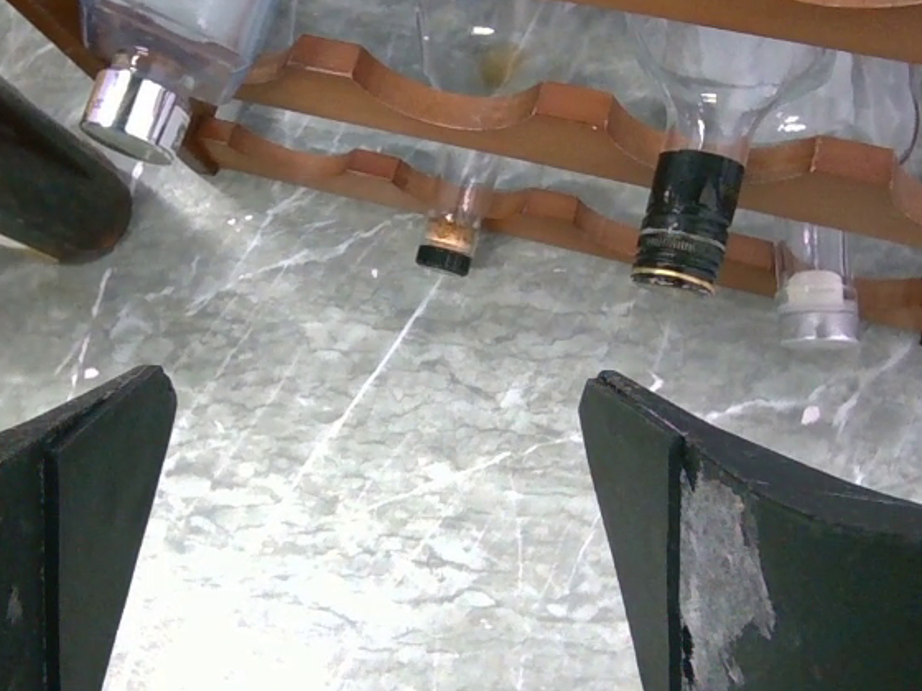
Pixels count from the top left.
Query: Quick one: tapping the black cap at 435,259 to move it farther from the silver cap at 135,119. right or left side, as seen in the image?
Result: Left.
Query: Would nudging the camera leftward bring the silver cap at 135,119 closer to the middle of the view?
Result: Yes.
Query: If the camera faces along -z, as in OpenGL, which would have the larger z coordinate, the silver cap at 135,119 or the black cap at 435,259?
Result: The silver cap.
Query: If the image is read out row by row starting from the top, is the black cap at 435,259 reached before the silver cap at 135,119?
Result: No.
